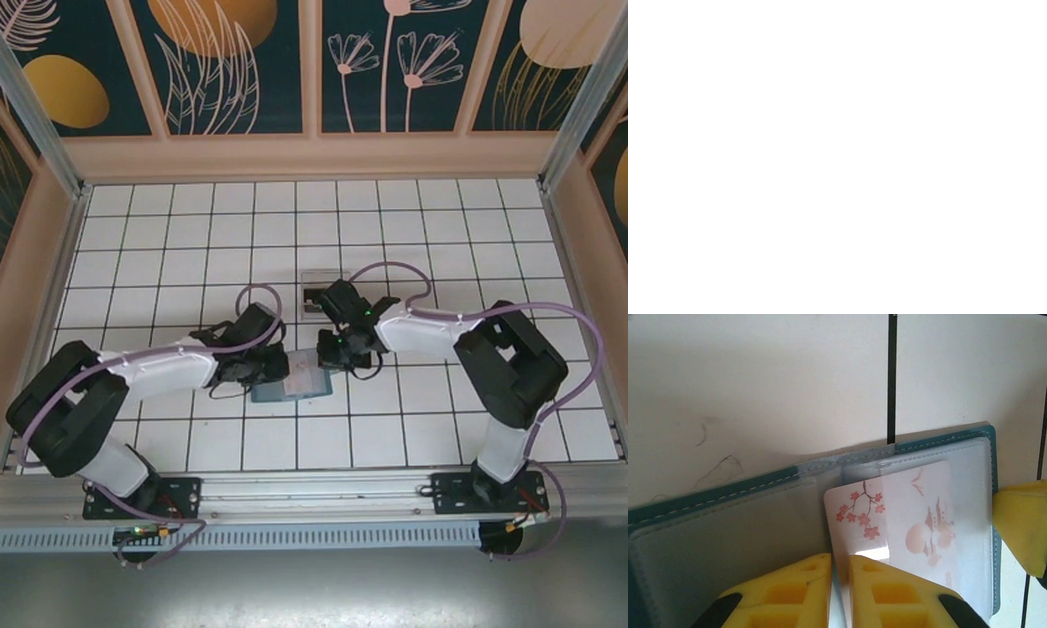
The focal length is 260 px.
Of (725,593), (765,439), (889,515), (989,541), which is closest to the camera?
(725,593)

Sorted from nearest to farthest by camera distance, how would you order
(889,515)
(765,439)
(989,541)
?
(765,439) < (889,515) < (989,541)

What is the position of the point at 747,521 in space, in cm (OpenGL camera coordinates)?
(-3.1, -1.7, -8.9)

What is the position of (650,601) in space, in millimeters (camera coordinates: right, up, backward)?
(-59, -41, -81)

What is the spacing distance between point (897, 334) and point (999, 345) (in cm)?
5.8

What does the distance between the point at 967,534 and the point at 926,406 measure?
0.069 metres

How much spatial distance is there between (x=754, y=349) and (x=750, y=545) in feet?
0.216

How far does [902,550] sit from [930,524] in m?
0.018

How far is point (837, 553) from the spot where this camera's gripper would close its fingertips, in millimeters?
8

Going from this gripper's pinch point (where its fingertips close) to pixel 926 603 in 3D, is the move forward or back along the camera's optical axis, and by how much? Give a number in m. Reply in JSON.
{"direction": "back", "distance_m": 0.034}

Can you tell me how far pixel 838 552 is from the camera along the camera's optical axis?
0.332 ft

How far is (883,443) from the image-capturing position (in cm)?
10.5

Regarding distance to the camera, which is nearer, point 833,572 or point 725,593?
point 725,593

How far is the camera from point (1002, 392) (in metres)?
0.126

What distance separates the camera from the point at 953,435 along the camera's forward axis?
11.8 cm

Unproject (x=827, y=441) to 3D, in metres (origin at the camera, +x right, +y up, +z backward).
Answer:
(-0.003, 0.012, -0.096)

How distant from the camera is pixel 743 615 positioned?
2.18 inches

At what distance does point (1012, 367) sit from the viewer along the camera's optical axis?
0.126 m

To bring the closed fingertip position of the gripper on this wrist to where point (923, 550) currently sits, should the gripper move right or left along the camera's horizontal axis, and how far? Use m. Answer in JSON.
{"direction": "right", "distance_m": 0.039}

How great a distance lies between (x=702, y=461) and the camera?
0.268ft

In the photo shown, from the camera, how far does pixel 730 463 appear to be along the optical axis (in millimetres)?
85

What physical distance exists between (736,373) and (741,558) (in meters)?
0.062

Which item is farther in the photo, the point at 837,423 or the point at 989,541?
the point at 989,541

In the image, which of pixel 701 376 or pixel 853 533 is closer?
pixel 701 376

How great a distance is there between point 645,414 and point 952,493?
12.4 cm

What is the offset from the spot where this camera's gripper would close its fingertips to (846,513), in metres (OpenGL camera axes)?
(0.003, 0.018, -0.007)

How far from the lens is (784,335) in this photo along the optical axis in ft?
0.281
